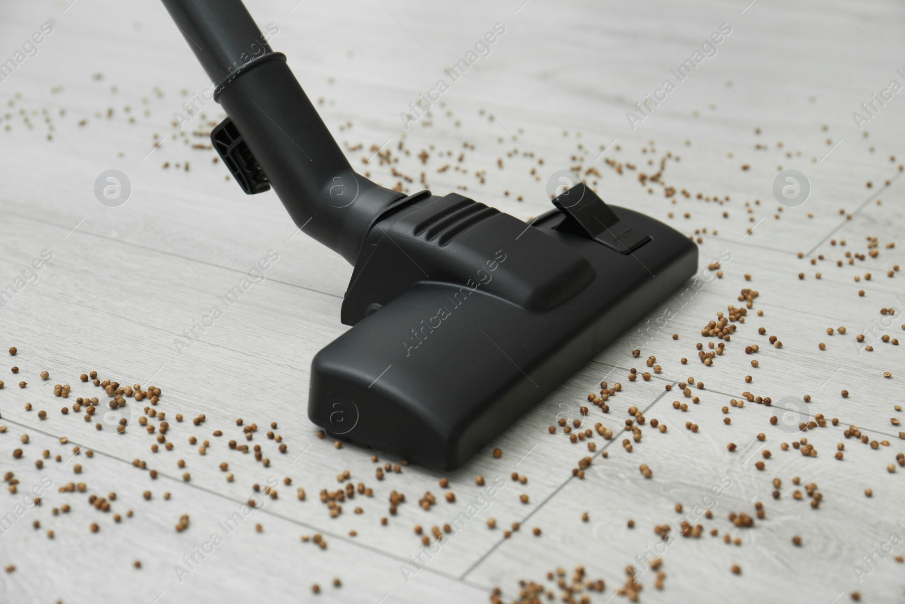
**If I'm looking through this camera, how far away is the black plastic latch located at <597, 220>?
a) 164.0 cm
b) 74.8 cm
c) 788.0 cm
d) 359.5 cm**
b) 74.8 cm

